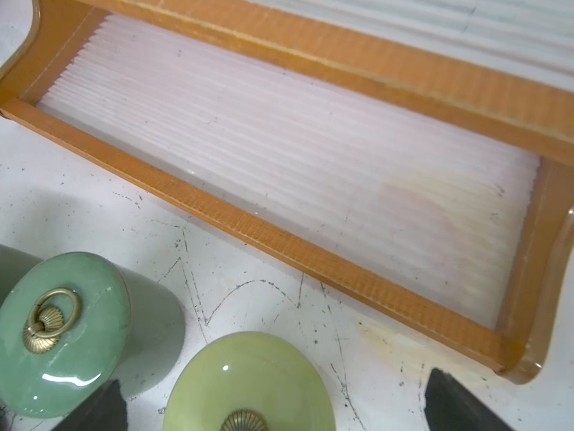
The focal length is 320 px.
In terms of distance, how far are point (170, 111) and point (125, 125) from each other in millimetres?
46

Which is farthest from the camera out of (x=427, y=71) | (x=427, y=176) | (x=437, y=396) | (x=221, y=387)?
(x=427, y=176)

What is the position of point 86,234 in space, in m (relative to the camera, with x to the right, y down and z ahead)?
(-0.180, 0.015, 0.278)

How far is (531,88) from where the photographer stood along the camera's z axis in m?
0.10

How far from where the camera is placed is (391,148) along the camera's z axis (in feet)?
0.90

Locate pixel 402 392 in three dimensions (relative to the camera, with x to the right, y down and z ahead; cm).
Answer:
(7.7, 11.0, 21.8)

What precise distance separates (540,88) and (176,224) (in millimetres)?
248

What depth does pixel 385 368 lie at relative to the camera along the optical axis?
0.22 meters

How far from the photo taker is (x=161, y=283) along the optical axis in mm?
256

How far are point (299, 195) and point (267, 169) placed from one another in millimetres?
37

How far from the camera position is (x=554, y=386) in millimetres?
213

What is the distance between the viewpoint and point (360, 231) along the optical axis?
0.25m

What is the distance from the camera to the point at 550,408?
0.21 m

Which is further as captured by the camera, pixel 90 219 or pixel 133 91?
pixel 133 91

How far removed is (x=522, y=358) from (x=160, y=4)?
0.820 ft

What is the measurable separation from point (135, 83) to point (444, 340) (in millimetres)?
344

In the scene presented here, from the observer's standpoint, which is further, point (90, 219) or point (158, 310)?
point (90, 219)

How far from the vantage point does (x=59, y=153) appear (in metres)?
0.31

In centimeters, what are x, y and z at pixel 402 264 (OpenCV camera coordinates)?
(8.6, 3.4, 24.4)

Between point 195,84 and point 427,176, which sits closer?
point 427,176

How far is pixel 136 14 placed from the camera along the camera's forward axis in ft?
0.46

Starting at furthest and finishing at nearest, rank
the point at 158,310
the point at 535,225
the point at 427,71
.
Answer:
the point at 535,225 → the point at 158,310 → the point at 427,71

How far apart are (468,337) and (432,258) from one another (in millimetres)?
57
